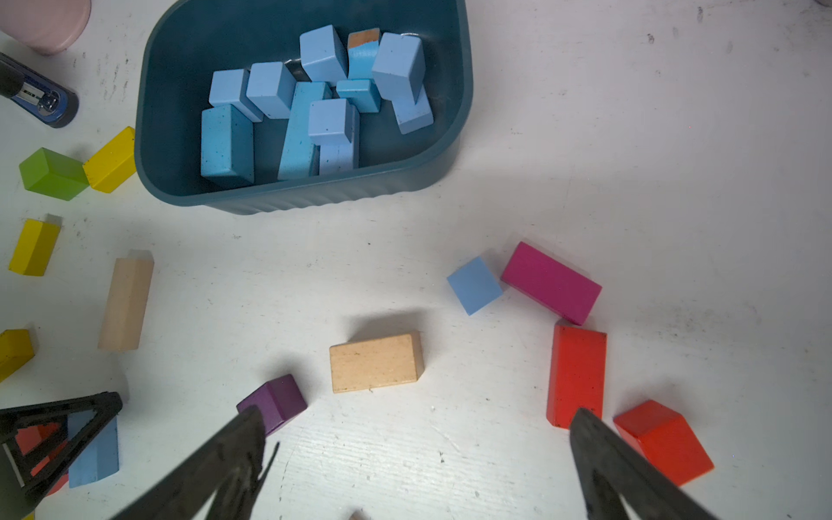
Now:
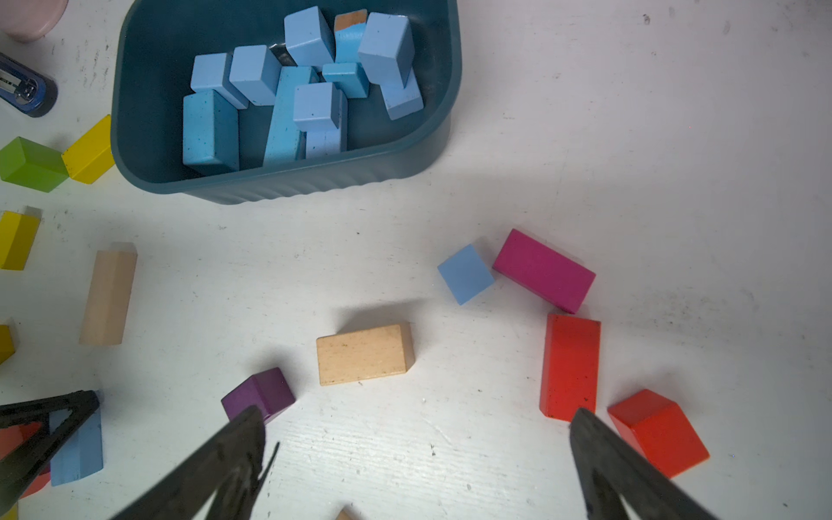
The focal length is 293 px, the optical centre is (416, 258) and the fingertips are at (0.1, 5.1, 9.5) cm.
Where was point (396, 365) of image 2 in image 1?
[407, 373]
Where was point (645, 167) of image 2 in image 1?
[649, 182]
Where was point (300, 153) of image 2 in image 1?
[314, 166]
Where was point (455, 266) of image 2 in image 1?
[464, 277]
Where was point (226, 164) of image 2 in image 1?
[242, 176]
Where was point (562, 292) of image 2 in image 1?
[569, 304]
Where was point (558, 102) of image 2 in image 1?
[564, 117]
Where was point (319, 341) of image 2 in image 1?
[332, 350]
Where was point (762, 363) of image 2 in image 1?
[765, 376]
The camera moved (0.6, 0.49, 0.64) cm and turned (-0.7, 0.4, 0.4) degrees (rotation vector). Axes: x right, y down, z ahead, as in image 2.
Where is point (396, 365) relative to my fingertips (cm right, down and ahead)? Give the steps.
Match in image 1: (407, 373)
Lens distortion: small
With the camera's turn undone = (407, 373) rotated by (0.7, -0.4, -0.4) degrees = (406, 369)
Disparity in x = 406 − 396 = 10 px
Pixels from centre = 406 − 416 = -10 px
Depth = (focal length × move right − pixels from centre × move ahead) ÷ disparity = (293 × 0.6 − (-10) × 0.64) ÷ 10 = (175.8 − (-6.4)) ÷ 10 = 182.2 ÷ 10 = 18.2 cm
Right of the camera ≈ -1.3 cm
Down from the camera ≈ 6.2 cm
From the fingertips = (right, down, depth) − fingertips = (-1.3, 6.2, 18.2) − (0.1, 5.1, 9.5) = (-1.4, 1.1, 8.7) cm
Is that point where the fingertips would close? no
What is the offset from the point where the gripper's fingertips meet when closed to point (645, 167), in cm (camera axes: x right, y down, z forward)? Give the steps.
Match in image 1: (649, 182)
Lens distortion: small, but non-square pixels can throw off triangulation
Estimated depth ≈ 21.0 cm
Right of the camera ≈ 16.5 cm
Down from the camera ≈ -6.1 cm
From the fingertips = (right, down, depth) − fingertips = (16.5, -6.1, 21.0) − (0.1, 5.1, 9.5) = (16.4, -11.2, 11.5) cm
Is that point where the fingertips would close? no
